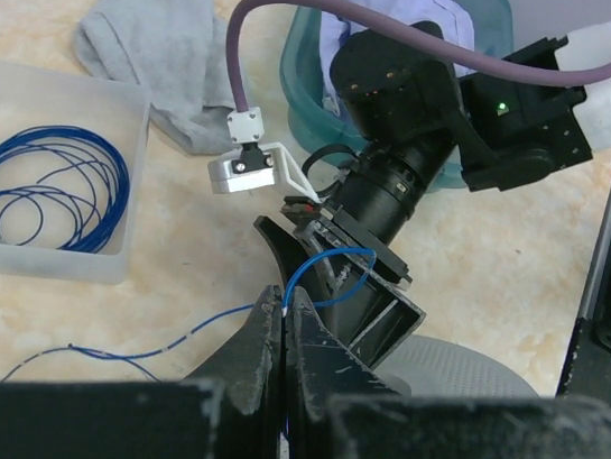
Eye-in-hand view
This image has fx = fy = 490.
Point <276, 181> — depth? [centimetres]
From the viewpoint of this photo, point <276, 181> is 32 cm away.
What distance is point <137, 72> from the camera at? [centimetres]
As far as I can tell, point <137, 72> is 47 cm from the camera.
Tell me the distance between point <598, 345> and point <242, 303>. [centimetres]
A string stretched from point <598, 345> to point <242, 303> would measure 38 cm.
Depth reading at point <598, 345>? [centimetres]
The z-distance from the camera to point <598, 345> is 52 cm.
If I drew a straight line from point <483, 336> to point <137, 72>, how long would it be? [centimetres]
The 3D distance between point <483, 336> and point <137, 72> comes to 43 cm.
